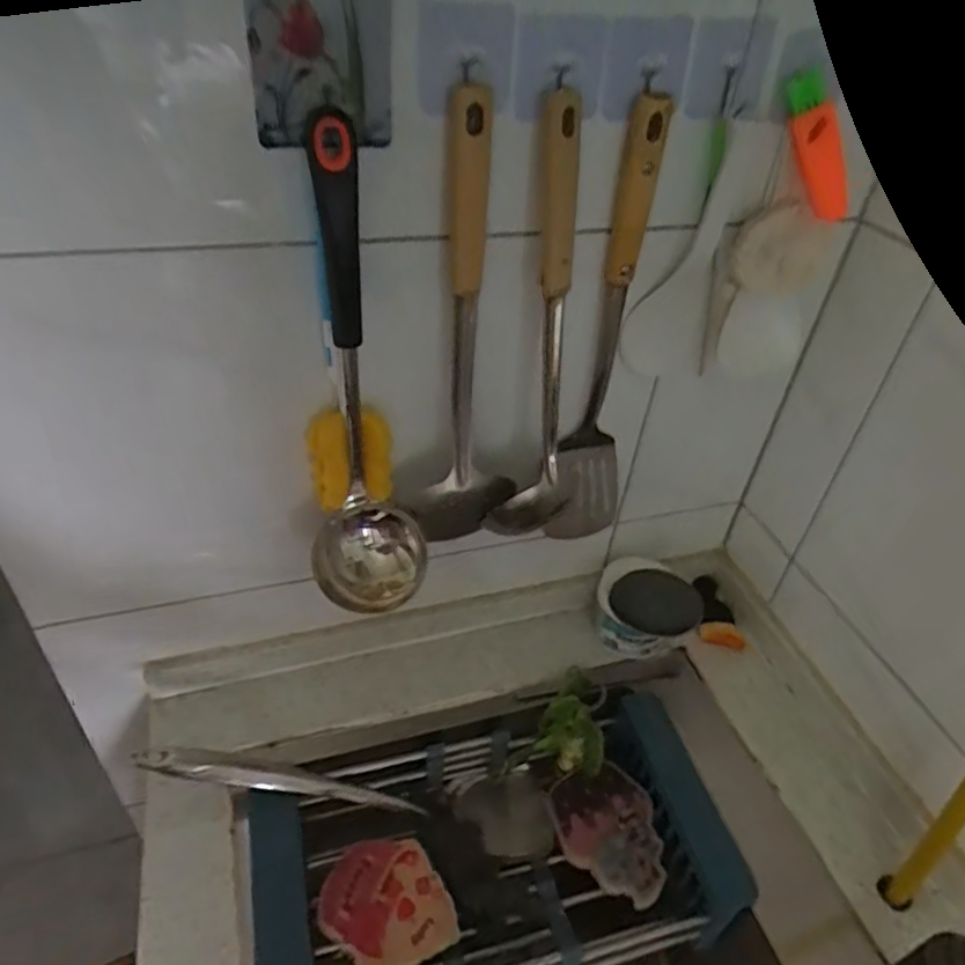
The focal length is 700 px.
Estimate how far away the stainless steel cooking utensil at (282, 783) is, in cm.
59.7
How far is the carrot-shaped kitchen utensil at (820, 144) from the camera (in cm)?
47.3
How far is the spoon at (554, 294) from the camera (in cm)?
50.7
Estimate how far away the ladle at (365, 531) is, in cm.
46.2
